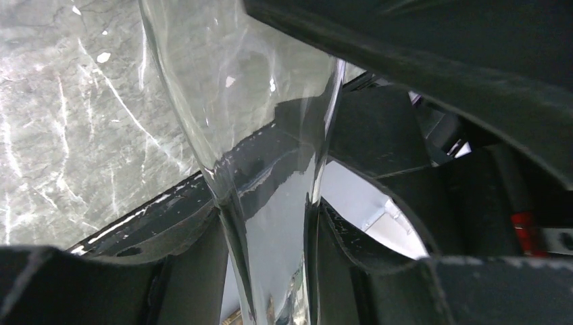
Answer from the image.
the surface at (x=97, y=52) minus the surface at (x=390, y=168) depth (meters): 0.029
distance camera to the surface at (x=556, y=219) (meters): 0.106
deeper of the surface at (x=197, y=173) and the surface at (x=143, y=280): surface at (x=197, y=173)
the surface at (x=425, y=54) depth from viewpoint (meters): 0.060
